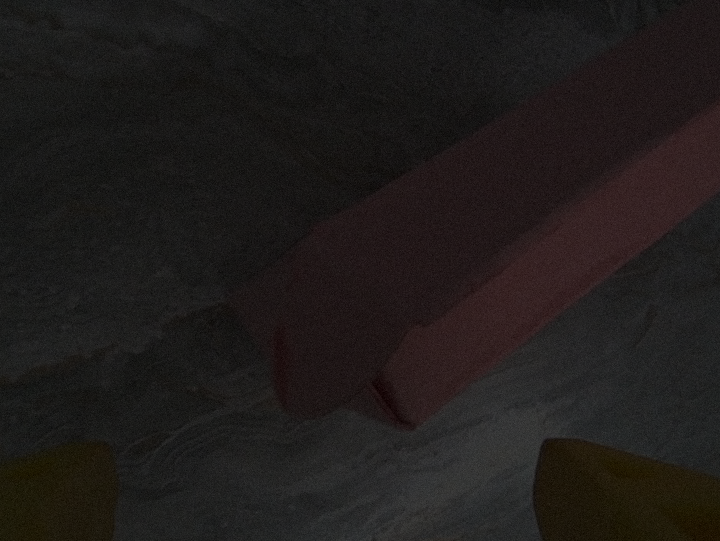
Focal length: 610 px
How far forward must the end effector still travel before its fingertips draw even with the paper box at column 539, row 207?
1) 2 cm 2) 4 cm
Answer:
2
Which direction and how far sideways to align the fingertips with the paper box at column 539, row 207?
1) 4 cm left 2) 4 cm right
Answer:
2
